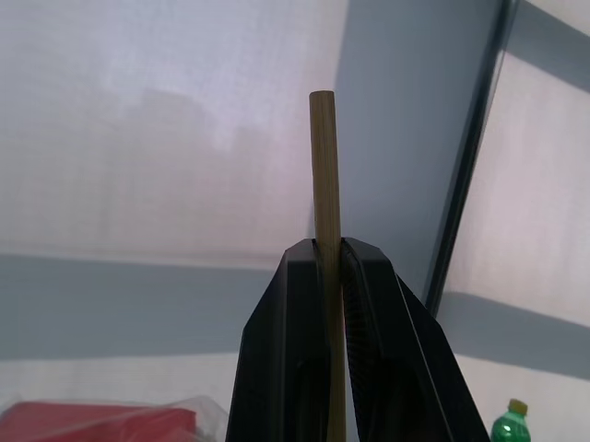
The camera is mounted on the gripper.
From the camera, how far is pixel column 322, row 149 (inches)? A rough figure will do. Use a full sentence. The estimated depth of pixel column 322, row 149 from the camera is 4 inches.
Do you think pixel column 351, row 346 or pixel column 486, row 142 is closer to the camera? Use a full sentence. When pixel column 351, row 346 and pixel column 486, row 142 are compared by distance to the camera, the closer is pixel column 351, row 346.
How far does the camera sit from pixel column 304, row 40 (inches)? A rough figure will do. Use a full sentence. The distance between the lens and pixel column 304, row 40 is 26 inches.
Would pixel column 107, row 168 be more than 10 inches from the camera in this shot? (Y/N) Y
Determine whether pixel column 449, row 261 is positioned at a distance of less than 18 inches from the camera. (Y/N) N
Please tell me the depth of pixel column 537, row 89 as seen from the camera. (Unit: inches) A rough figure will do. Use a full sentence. The distance from the camera to pixel column 537, row 89 is 34 inches.
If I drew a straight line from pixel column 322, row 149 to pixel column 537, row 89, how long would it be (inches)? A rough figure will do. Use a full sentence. distance from pixel column 322, row 149 to pixel column 537, row 89 is roughly 39 inches
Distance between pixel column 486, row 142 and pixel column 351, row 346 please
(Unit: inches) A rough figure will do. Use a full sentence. The direct distance between pixel column 486, row 142 and pixel column 351, row 346 works out to 36 inches.
